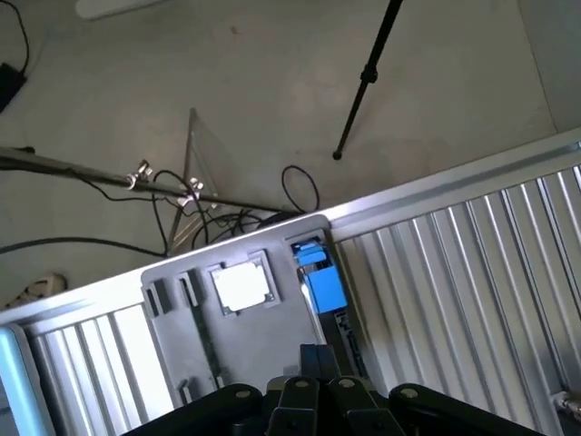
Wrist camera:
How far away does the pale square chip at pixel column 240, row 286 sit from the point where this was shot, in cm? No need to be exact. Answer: 36 centimeters
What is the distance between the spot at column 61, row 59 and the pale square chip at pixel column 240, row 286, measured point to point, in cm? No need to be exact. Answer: 135 centimeters
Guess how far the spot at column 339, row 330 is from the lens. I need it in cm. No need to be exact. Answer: 23 centimeters
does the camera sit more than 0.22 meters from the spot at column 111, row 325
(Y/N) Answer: Y
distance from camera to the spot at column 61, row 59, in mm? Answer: 1265 millimeters
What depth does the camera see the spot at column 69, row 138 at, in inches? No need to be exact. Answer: 50 inches
